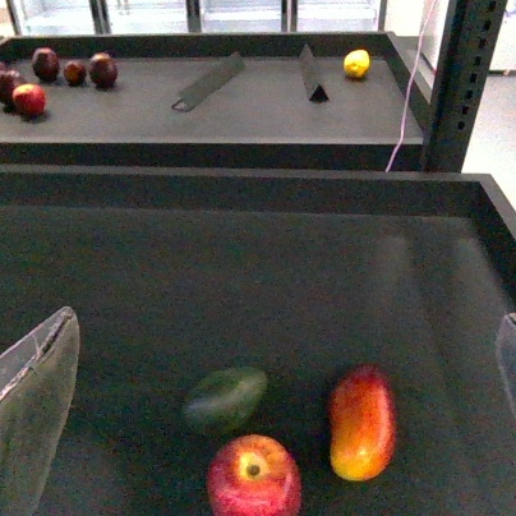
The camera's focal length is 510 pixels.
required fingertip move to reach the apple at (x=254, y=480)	0.001 m left / 0.330 m down / 0.177 m forward.
